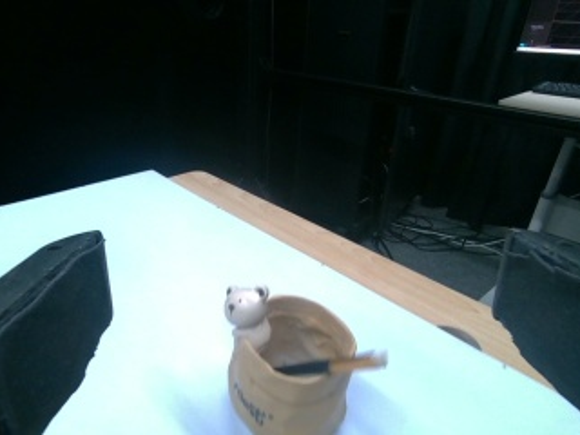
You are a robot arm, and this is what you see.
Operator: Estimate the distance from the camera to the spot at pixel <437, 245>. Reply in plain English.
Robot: The z-distance from the camera to the spot at pixel <437, 245> is 185.5 centimetres.
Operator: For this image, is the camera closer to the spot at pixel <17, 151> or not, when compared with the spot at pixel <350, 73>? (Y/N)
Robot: Y
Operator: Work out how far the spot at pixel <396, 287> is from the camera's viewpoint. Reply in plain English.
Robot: The distance between the lens and the spot at pixel <396, 287> is 46.2 centimetres.
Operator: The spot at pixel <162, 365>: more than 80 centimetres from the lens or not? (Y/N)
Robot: N
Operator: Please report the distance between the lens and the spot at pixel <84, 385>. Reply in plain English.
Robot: The camera's distance to the spot at pixel <84, 385> comes out to 29.2 centimetres.
